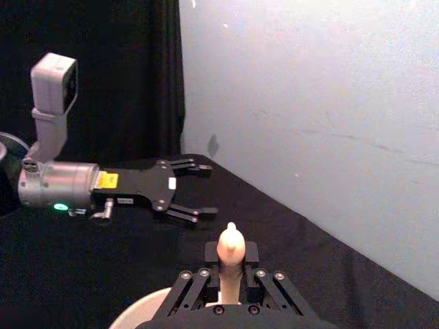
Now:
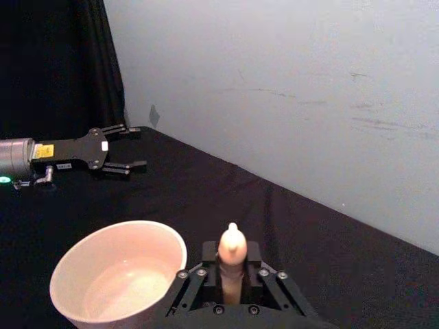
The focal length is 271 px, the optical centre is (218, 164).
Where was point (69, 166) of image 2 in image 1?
[131, 201]
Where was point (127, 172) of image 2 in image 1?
[194, 219]
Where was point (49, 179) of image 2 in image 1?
[107, 215]
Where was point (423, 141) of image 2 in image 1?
out of view
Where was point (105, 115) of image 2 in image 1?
[163, 139]
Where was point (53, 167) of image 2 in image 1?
[113, 201]
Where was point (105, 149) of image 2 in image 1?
[173, 187]
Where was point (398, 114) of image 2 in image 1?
out of view
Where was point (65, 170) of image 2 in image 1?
[125, 205]
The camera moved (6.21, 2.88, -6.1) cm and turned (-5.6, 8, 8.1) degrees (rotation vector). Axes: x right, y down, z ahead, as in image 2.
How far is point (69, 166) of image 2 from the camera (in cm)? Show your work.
Match in image 1: (131, 201)
Lens distortion: small
With the camera's turn undone = (131, 201) rotated by (5.6, -8, -8.1) degrees = (93, 191)
Parallax in y = 191 − 166 = 25 px
Pixels from centre = 191 − 164 = 27 px
Depth = (focal length × move down − pixels from centre × move ahead) / parallax = (271 × 2.88 − 27 × (-6.1)) / 25 = (780.48 − (-164.7)) / 25 = 945.18 / 25 = 37.8 cm
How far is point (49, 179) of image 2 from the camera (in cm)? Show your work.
Match in image 1: (107, 215)
Lens distortion: small
With the camera's turn undone = (107, 215) rotated by (5.6, -8, -8.1) degrees = (69, 209)
Parallax in y = 209 − 179 = 30 px
Pixels from centre = 209 − 164 = 45 px
Depth = (focal length × move down − pixels from centre × move ahead) / parallax = (271 × 2.88 − 45 × (-6.1)) / 30 = (780.48 − (-274.5)) / 30 = 1054.98 / 30 = 35.2 cm
